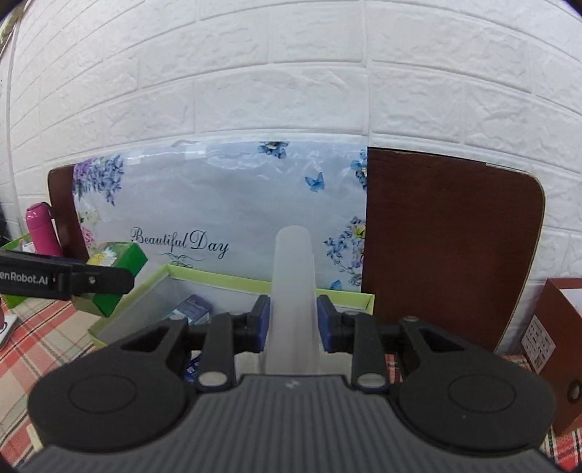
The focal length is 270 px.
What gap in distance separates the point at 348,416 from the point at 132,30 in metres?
0.470

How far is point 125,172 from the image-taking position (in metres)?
0.316

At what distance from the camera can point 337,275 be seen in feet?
0.937

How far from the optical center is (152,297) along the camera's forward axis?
317mm

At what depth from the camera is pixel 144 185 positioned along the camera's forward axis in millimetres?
314

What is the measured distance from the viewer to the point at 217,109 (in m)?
0.278

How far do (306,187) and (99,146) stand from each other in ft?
1.170

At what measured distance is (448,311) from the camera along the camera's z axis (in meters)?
0.266

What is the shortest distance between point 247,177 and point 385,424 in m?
0.261

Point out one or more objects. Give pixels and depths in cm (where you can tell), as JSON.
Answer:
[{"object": "brown board", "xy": [444, 247], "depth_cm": 24.5}, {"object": "brown open box", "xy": [553, 335]}, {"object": "translucent white tube", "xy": [293, 291], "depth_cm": 14.2}, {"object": "small blue box", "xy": [191, 309], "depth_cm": 32.4}, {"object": "pink bottle", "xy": [42, 229]}]

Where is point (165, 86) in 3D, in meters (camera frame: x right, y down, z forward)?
(-0.164, -0.194, 0.281)

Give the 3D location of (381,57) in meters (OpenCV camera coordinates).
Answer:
(0.088, -0.177, 0.214)

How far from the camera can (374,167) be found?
23.9cm

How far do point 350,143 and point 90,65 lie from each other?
17.87 inches

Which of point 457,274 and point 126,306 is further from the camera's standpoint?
point 126,306

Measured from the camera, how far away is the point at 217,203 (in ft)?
0.966

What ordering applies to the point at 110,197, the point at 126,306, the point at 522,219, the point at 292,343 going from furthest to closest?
the point at 110,197 → the point at 126,306 → the point at 522,219 → the point at 292,343

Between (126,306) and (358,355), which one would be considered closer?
(358,355)
